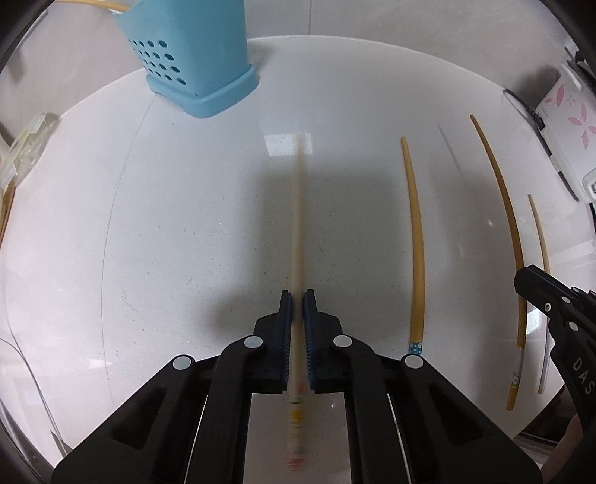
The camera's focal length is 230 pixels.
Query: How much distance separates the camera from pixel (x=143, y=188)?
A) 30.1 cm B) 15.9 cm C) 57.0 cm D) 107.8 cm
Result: B)
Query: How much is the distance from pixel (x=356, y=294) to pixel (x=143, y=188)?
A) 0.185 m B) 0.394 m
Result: A)
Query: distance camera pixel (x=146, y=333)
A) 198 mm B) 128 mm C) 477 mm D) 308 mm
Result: B)
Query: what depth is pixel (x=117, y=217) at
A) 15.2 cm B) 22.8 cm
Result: A)
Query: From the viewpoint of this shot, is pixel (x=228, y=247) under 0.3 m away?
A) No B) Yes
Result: B)
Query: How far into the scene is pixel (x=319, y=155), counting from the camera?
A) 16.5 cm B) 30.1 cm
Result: A)
